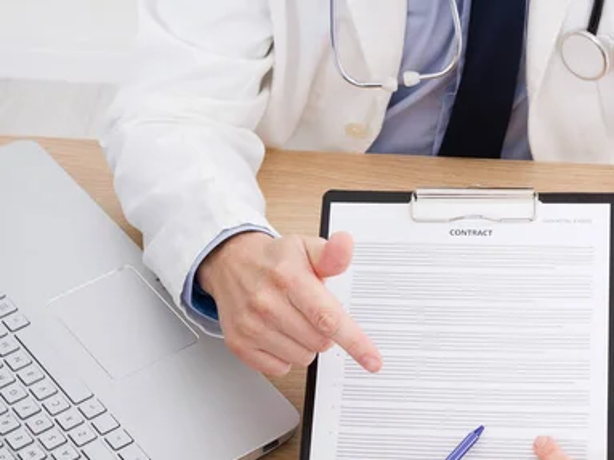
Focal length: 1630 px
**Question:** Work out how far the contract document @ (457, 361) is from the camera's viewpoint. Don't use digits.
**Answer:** One hundred twenty centimetres.

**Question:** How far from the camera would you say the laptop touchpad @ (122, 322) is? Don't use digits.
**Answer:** One hundred twenty-seven centimetres.

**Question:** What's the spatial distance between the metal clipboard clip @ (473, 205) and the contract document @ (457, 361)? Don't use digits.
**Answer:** Twelve centimetres.

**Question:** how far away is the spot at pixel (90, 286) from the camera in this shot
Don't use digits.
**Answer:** One hundred thirty centimetres.

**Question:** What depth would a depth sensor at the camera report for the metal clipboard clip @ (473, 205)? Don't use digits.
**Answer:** One hundred twenty-three centimetres.

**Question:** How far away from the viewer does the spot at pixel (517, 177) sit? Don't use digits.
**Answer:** One hundred forty-one centimetres.

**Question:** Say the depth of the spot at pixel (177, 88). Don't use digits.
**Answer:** One hundred thirty-nine centimetres.

